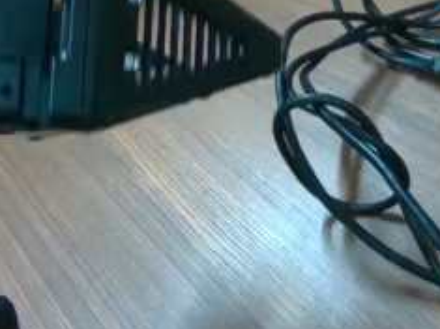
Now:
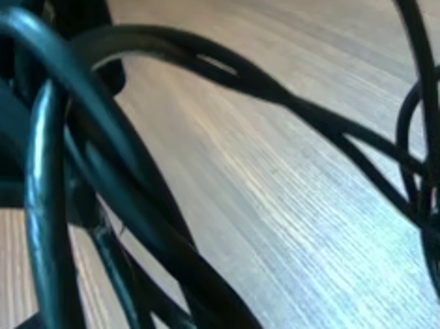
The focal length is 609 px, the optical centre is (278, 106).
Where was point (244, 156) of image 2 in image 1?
[171, 176]
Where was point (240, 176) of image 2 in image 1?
[168, 199]
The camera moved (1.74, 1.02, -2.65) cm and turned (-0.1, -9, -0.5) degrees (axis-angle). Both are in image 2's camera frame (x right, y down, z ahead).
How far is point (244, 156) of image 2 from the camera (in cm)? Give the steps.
Same point in image 1: (171, 176)
Lens distortion: small
Without the rotation = (171, 176) rotated by (0.1, 9, 0.5) degrees = (267, 173)
Parallax in x = 267 - 244 = 23 px
Pixels from centre = 267 - 278 = -11 px
Depth = (focal length × move right - pixels from centre × move ahead) / parallax = (609 × 1.74 - (-11) × (-2.65)) / 23 = (1059.66 - 29.15) / 23 = 1030.51 / 23 = 44.8 cm
